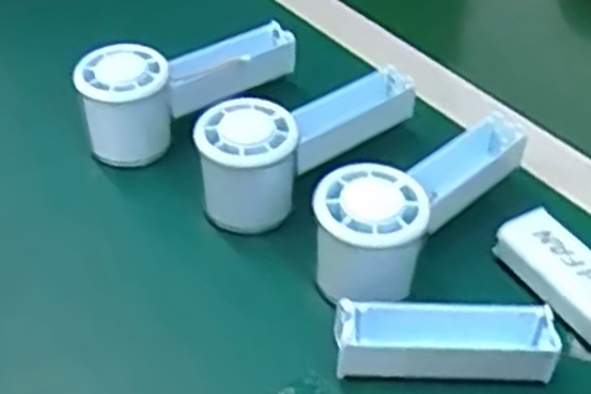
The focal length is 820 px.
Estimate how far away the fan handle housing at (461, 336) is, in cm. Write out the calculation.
Edge pixels: (333, 336), (561, 342)
Actual size ≈ 11.0 cm
Size in pixels = sqrt((561 - 333)^2 + (342 - 336)^2) = 228 px
Depth = focal length * actual size / size in pixels = 820 * 11.0 / 228 = 39.6 cm
